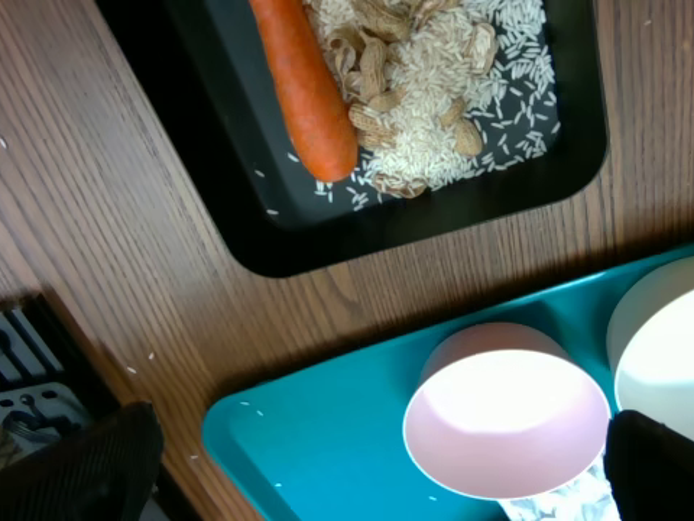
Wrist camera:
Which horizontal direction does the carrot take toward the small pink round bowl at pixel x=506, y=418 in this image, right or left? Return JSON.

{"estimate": "right"}

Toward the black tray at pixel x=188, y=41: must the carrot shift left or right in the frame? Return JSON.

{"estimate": "left"}

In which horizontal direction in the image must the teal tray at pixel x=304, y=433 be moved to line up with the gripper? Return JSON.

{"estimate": "right"}

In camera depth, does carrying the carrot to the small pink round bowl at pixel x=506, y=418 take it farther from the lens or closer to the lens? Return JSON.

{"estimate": "farther"}

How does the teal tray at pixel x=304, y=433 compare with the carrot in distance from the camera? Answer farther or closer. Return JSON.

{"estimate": "farther"}

